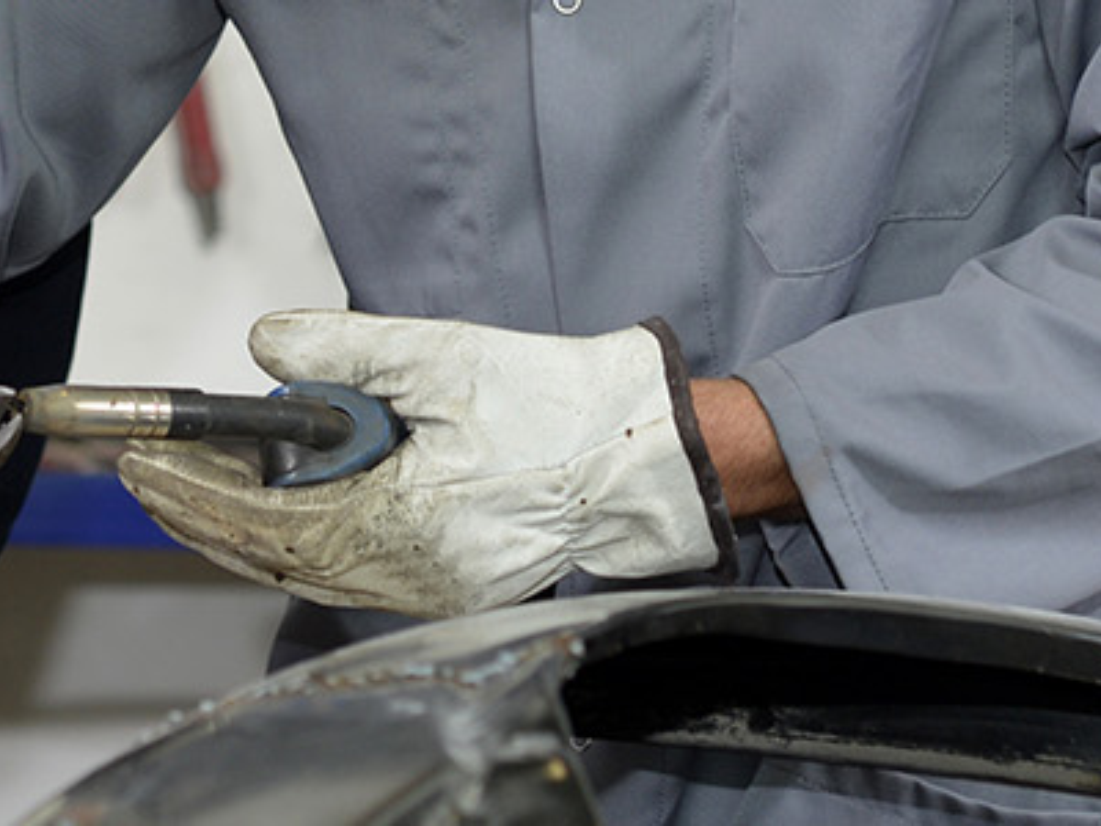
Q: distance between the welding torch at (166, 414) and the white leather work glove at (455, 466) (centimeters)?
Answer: 12.2 centimeters
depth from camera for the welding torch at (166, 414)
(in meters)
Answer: 1.376 meters
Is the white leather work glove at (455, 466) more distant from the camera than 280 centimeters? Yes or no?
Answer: No
